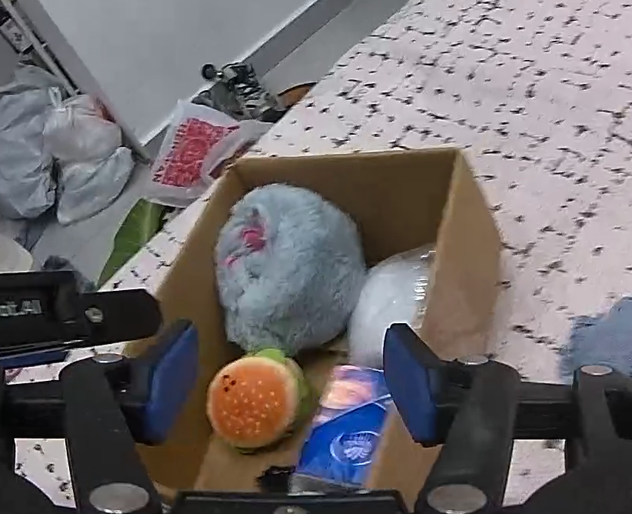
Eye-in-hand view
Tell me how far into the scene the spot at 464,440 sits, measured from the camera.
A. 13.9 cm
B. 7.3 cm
B

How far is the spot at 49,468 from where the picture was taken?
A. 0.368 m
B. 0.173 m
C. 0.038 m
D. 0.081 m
A

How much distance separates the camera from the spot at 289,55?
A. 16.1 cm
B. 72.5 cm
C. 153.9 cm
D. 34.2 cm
C

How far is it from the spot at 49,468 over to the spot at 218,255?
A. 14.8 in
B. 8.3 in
B

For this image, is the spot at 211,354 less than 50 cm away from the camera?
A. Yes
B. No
A

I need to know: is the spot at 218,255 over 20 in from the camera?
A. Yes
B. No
B

